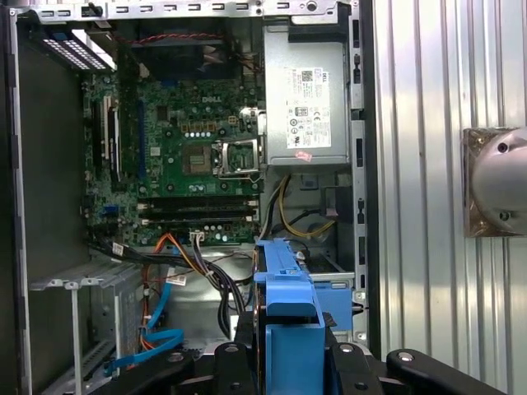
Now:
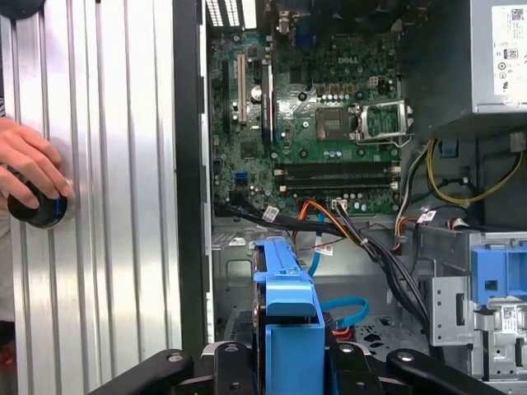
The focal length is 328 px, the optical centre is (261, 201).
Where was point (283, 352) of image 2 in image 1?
moved
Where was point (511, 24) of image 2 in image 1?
[301, 84]
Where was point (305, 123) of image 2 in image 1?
[171, 159]
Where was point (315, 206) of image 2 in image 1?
[170, 239]
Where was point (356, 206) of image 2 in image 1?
[218, 237]
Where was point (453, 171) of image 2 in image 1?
[315, 202]
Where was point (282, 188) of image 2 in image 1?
[144, 221]
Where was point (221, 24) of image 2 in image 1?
[86, 67]
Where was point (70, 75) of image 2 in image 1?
out of view
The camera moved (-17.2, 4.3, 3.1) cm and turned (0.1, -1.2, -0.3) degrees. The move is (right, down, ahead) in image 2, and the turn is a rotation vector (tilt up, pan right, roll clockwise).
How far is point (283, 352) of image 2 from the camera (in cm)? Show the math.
Same point in image 1: it moved, so can't triangulate
Depth ≈ 11.7 cm
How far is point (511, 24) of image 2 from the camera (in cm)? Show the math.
Same point in image 1: (301, 84)
Lens distortion: small
Without the rotation = (301, 84) rotated by (-0.1, 1.2, 0.3) degrees = (309, 85)
Shift in x = 309 − 511 = -202 px
Pixels from centre = 309 − 261 = 48 px
Depth = (focal length × move right − pixels from centre × move ahead) / shift = (328 × (-17.2) − 48 × 3.1) / (-202) = (-5641.6 − 148.8) / (-202) = -5790.4 / (-202) = 28.7 cm
